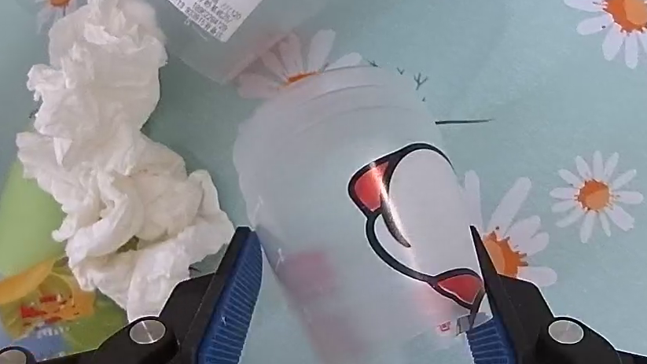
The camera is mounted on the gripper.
Does the frosted plastic cup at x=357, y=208 have to move farther from or closer to the camera to get to the daisy-print cloth at x=623, y=38? Answer: farther
Is the 1 in finger gap too small to fit the frosted plastic cup? Return a boolean. Answer: true
Which direction on screen, down or up, brings the daisy-print cloth at x=623, y=38 to the frosted plastic cup? Answer: down
is the daisy-print cloth at x=623, y=38 left or right of the frosted plastic cup in this picture? Answer: right
